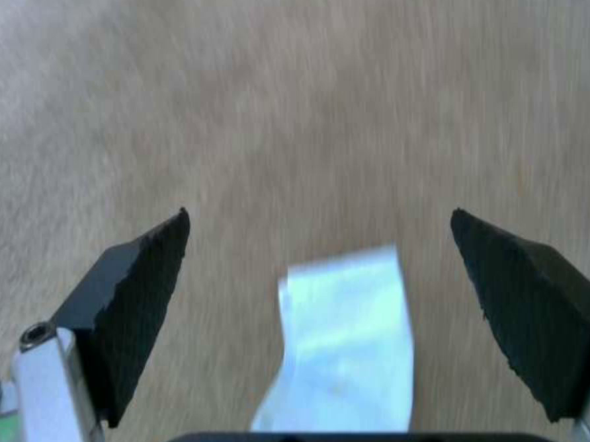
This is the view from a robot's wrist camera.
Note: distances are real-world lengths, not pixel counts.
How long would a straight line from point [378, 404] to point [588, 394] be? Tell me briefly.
133 millimeters
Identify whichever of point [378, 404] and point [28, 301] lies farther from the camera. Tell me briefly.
The more distant is point [28, 301].
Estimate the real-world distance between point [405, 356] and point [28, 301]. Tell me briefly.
I get 292 millimeters.
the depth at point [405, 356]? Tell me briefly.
Around 197 millimeters.
